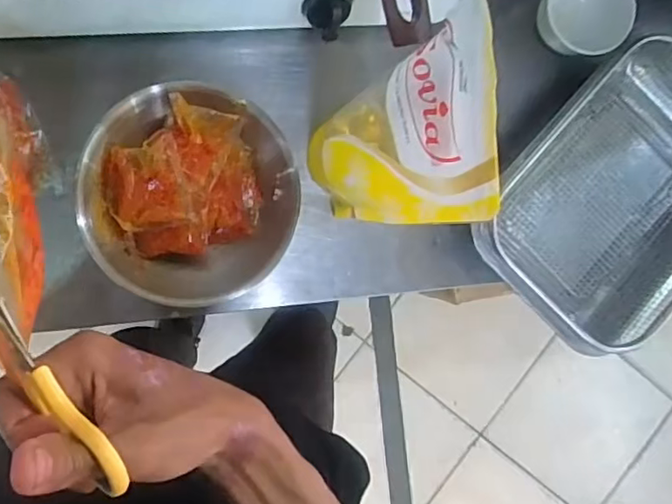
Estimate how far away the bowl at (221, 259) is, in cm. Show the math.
Edges: (188, 81), (188, 311)
True size ~ 21.7 cm
Size in pixels = 311 - 81 = 230 px
Focal length ~ 590 px
Depth = focal length * true size / size in pixels = 590 * 21.7 / 230 = 55.7 cm
